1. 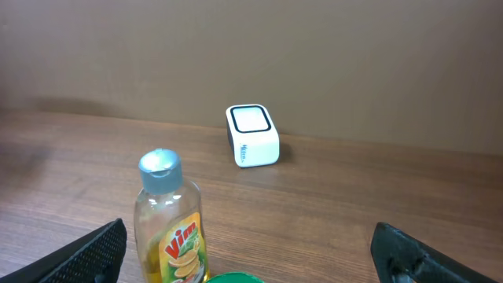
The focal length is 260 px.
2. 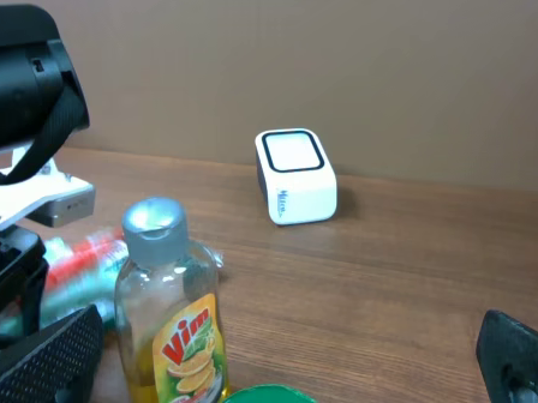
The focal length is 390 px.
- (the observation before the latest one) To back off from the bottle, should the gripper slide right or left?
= right
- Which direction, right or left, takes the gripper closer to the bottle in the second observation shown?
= left
